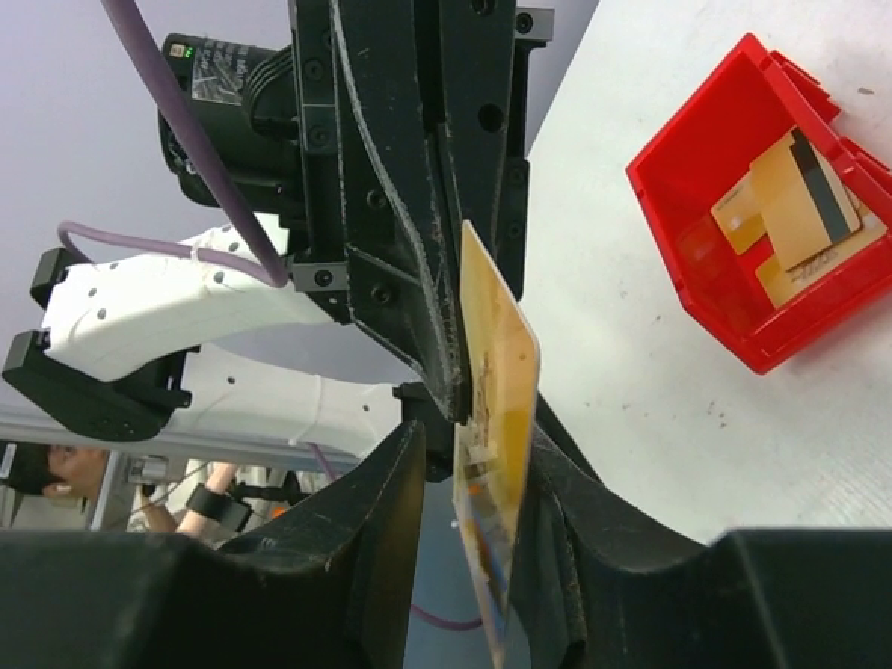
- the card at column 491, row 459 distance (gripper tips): 1.4 inches.
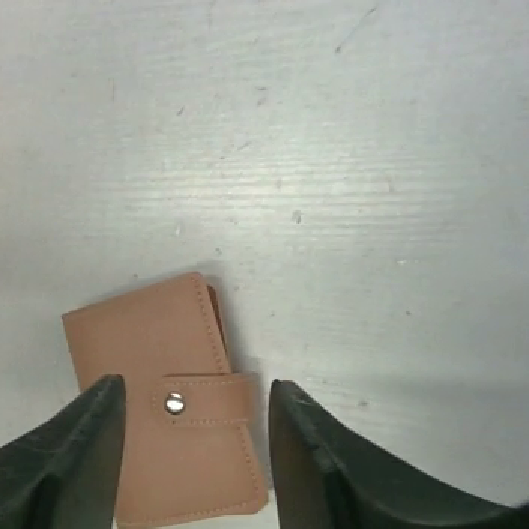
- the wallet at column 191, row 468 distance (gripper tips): 4.5 inches.
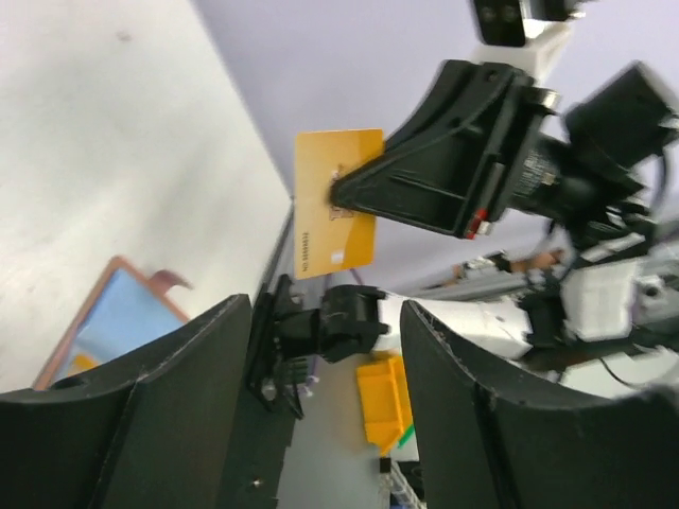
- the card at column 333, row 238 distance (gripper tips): 3.9 inches.
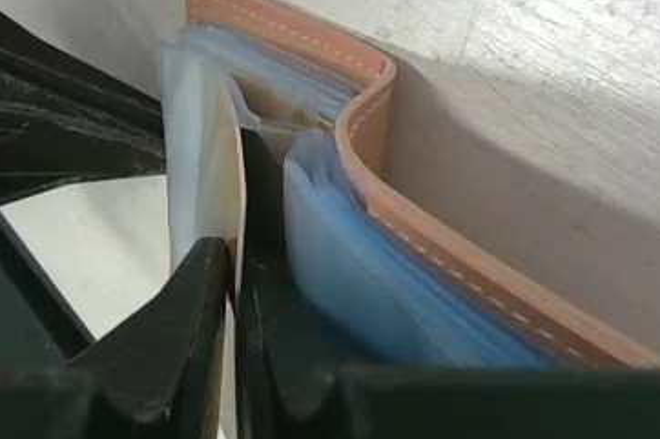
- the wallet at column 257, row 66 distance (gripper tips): 1.6 inches.
